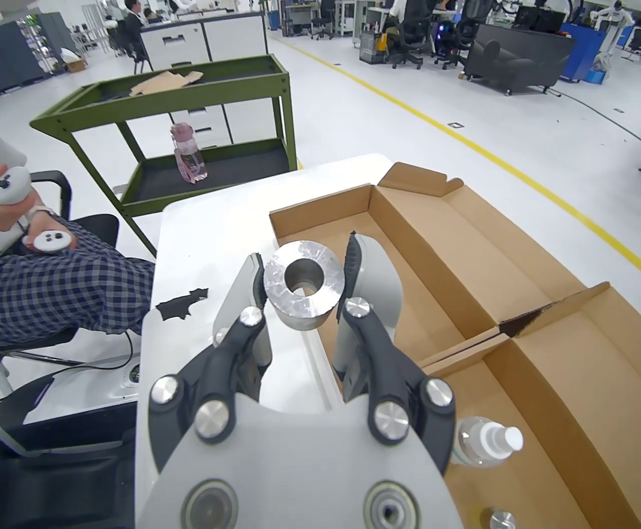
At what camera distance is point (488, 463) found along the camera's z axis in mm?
170

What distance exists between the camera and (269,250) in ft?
1.54

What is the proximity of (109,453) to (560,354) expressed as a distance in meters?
0.90

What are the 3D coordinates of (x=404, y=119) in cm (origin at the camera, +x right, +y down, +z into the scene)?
(88.9, -124.3, 218.3)

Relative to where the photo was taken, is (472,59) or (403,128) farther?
(472,59)

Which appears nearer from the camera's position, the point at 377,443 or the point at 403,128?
the point at 377,443

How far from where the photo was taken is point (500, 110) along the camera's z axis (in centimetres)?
220.3

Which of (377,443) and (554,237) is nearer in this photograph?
(377,443)

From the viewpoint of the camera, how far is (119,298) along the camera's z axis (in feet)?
1.50

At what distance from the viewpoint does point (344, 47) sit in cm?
442.3

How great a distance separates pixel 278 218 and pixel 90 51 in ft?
23.93

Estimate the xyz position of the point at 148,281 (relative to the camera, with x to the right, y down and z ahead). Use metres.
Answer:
(-0.357, 0.065, 0.526)

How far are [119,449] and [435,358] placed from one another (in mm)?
755

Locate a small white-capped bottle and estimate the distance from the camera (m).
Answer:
(483,441), 0.167 m

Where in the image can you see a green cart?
(165, 115)

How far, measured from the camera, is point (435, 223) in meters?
0.42

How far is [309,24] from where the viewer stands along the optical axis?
15.848 ft

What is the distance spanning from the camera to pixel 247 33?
1.42 meters

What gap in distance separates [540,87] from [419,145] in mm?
2420

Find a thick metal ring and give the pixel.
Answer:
[304, 285]
